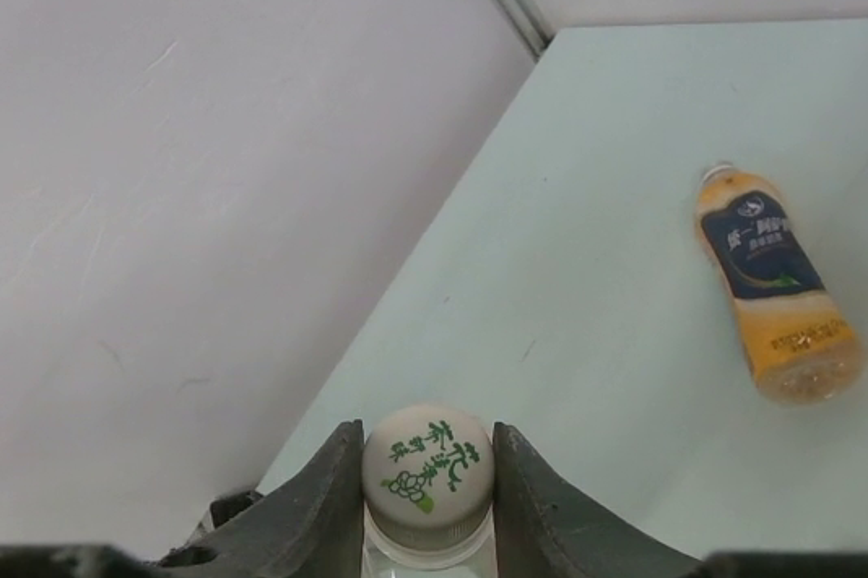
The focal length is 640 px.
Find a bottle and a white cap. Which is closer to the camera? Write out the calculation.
Bottle: at (803, 353), depth: about 39.3 cm
White cap: at (426, 452), depth: about 13.4 cm
Depths: 13.4 < 39.3
Closer: white cap
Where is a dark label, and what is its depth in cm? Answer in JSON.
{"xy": [763, 260], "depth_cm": 44.0}
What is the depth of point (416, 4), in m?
0.734
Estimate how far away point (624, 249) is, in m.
0.588
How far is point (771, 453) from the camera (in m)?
0.435
